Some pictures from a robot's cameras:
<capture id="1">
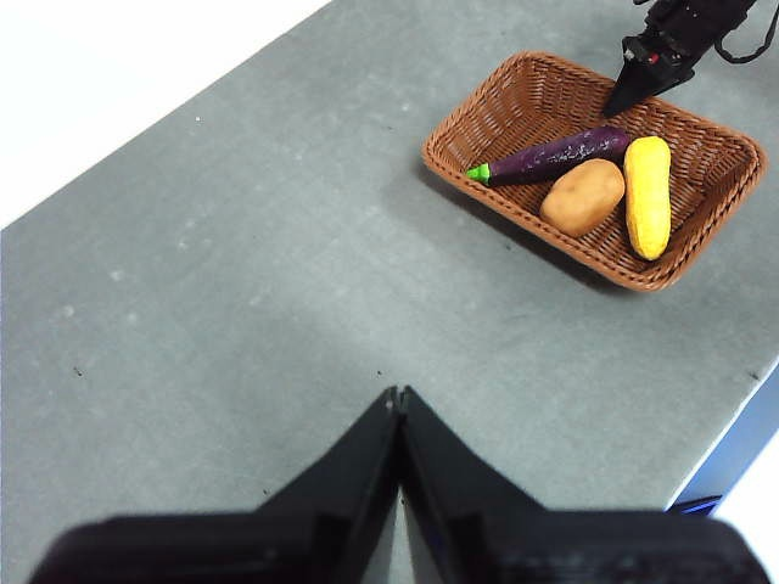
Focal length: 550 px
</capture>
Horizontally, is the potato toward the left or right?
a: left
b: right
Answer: b
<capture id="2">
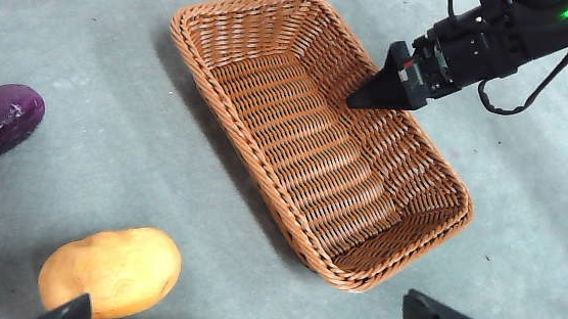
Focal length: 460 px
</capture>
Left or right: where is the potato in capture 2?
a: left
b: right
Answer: a
